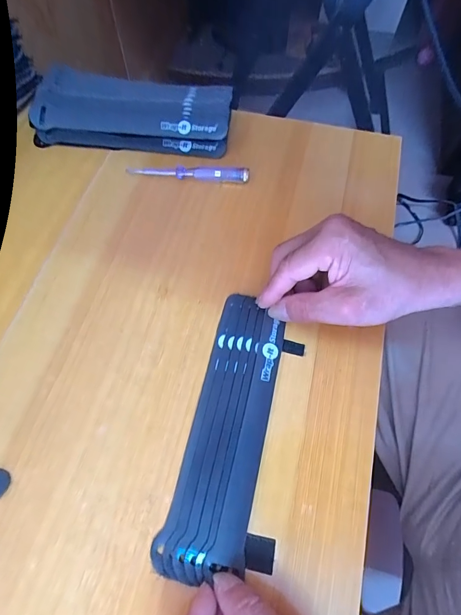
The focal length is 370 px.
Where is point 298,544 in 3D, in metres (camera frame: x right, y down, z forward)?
(0.044, 0.153, 0.237)

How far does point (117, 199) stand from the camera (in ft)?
1.18

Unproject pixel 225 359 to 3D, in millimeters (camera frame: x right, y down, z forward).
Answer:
(-4, 41, 289)

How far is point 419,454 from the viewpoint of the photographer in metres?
0.36

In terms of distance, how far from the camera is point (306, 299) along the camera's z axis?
0.28 metres

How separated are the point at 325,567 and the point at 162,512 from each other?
0.11 m

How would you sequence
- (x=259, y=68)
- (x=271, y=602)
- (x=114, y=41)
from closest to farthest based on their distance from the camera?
(x=271, y=602) → (x=114, y=41) → (x=259, y=68)

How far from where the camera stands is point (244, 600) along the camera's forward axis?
19.9 cm

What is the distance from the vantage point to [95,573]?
0.756 feet

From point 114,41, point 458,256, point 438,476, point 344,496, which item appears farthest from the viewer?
point 114,41

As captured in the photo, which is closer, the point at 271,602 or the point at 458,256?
the point at 271,602

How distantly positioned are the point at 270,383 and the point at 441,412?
0.636 feet

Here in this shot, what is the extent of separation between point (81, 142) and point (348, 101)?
120.4 cm

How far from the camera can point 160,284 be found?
1.065 feet

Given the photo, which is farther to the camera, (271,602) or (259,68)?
(259,68)

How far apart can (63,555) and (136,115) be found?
15.02 inches

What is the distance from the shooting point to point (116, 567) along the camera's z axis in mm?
232

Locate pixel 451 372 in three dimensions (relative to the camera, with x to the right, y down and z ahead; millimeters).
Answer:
(210, 62, 349)

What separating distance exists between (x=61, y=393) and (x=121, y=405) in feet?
0.16

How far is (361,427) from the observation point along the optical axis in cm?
26.7

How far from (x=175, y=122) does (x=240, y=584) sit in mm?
385

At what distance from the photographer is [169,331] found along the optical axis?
30.2cm
